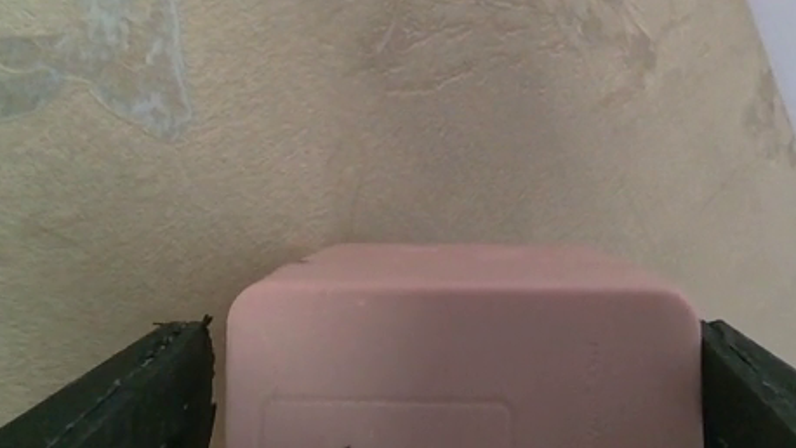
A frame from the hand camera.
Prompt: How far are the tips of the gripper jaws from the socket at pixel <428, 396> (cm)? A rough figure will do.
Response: 2cm

